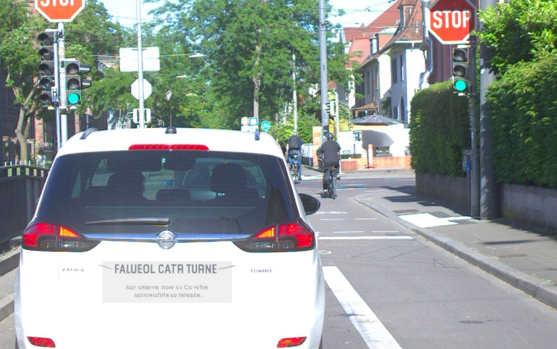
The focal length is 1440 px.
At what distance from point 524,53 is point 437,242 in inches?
170

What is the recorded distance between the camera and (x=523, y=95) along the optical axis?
74.5 feet

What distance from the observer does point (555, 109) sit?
2071 centimetres

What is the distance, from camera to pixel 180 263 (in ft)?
25.1

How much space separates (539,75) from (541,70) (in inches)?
3.7

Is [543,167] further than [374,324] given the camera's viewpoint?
Yes

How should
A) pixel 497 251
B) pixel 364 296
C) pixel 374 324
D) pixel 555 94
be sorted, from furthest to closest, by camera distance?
pixel 555 94 > pixel 497 251 > pixel 364 296 > pixel 374 324

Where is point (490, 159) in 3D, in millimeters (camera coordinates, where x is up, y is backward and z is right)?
(276, -26420, 3863)

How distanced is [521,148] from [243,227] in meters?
16.3

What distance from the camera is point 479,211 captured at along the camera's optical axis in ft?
92.3

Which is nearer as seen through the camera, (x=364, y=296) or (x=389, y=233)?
(x=364, y=296)

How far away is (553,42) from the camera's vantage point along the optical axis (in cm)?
2186

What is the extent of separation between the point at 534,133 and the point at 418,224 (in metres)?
4.42

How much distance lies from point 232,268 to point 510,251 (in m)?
11.5

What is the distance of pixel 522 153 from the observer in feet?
77.0

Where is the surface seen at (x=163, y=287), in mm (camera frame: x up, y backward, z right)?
(-600, -7737, -615)

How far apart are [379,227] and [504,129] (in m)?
2.78

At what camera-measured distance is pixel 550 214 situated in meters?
22.2

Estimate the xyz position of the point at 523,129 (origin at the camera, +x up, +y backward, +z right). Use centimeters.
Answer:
(72, -2323, 392)

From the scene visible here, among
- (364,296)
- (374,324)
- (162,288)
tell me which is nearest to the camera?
(162,288)

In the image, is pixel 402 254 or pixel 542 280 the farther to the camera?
pixel 402 254

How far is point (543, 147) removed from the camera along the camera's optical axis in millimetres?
21820

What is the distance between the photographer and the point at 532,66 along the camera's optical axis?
22344 mm
